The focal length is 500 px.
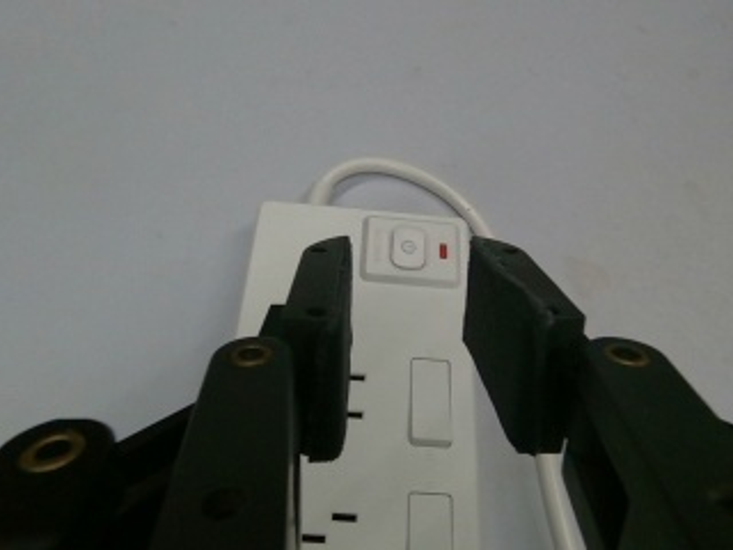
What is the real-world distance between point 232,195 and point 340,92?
3.36 inches

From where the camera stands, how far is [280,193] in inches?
9.35

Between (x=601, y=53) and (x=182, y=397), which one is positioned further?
(x=601, y=53)

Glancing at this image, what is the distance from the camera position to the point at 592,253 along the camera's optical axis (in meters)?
0.230

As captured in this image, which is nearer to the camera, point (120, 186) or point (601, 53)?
point (120, 186)

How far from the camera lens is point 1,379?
0.191 metres

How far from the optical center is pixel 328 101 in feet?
0.872

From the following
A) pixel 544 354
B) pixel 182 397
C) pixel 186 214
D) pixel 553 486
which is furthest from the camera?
pixel 186 214

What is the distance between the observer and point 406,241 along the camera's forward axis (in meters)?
0.197

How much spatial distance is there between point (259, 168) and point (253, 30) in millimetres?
100

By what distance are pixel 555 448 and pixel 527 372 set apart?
0.55 inches

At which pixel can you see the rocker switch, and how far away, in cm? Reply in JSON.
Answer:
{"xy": [411, 248], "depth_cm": 19.6}

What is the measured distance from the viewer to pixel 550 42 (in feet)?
0.974

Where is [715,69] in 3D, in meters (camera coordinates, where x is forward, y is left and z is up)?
(0.296, -0.212, 0.125)

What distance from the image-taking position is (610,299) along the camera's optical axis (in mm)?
220

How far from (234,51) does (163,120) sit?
0.198 feet

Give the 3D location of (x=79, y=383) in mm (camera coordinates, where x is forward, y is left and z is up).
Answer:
(192, 111, -42)

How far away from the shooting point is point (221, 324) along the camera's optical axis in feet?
0.677
